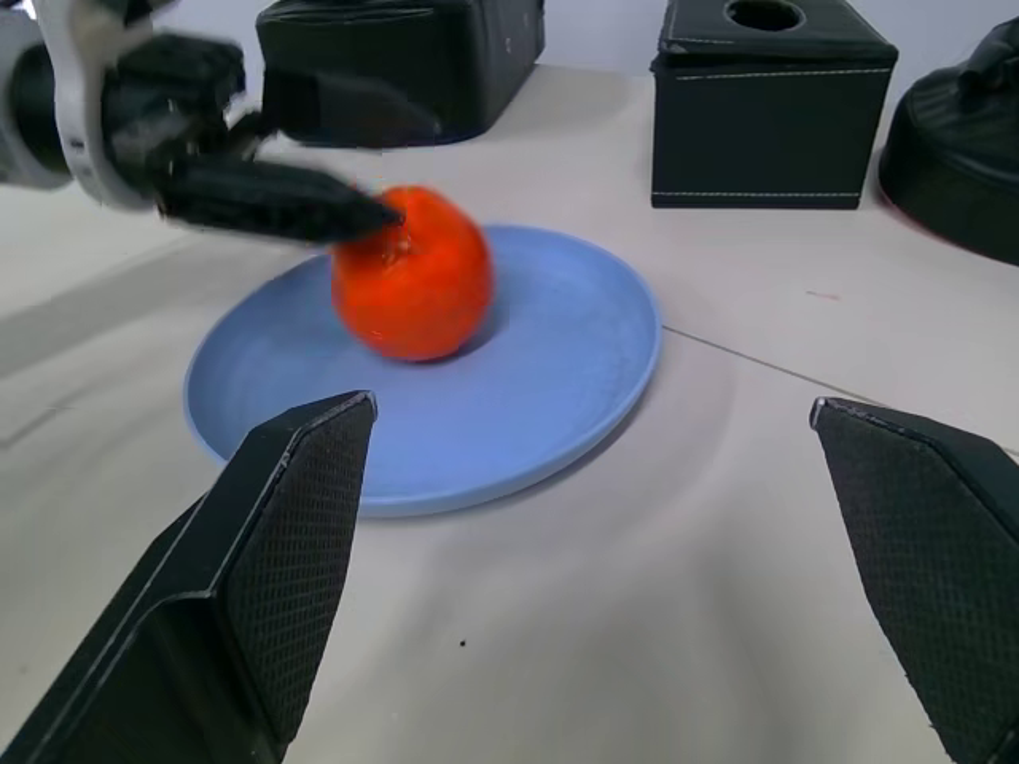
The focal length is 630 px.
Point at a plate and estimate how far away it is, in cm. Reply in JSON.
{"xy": [550, 373], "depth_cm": 26.8}
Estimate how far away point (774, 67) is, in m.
0.321
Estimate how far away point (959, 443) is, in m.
0.074
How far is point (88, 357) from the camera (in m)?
0.329
